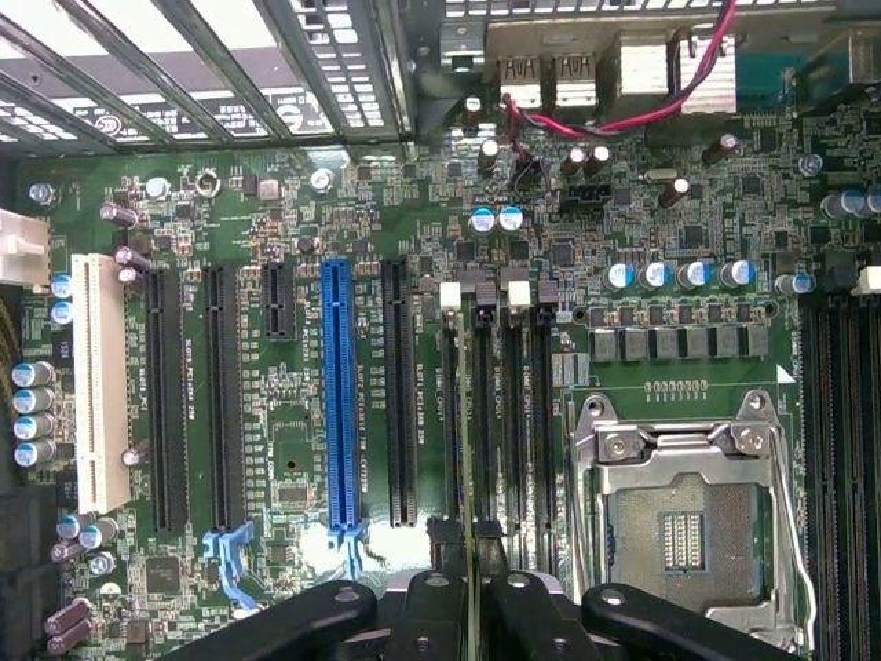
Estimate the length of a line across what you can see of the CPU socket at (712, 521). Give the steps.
Real size ≈ 7.5 cm
Edges: (573, 524), (794, 520)
Size in pixels = √((794 - 573)² + (524 - 520)²) = 221 px
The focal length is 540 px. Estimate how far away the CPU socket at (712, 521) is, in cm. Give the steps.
Distance from the camera = focal length · real size / size in pixels = 540 · 7.5 / 221 = 18.3 cm
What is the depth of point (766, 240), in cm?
18.8
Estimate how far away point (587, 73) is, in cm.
17.3
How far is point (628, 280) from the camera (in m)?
0.18
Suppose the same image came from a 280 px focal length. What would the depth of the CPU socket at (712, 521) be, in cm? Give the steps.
Distance from the camera = focal length · real size / size in pixels = 280 · 7.5 / 221 = 9.5 cm
